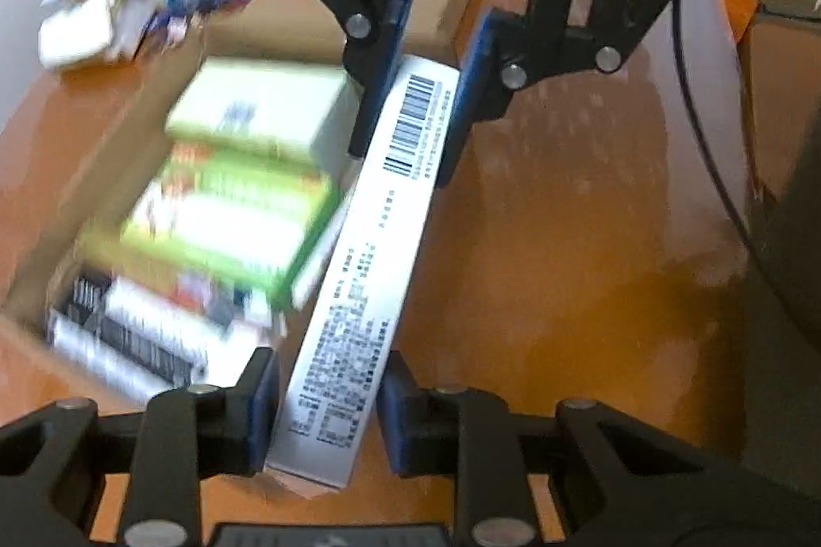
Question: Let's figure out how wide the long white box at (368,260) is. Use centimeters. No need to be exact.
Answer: about 2 centimeters

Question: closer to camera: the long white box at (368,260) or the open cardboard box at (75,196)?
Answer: the long white box

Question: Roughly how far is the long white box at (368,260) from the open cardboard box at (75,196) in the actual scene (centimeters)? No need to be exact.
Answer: about 32 centimeters

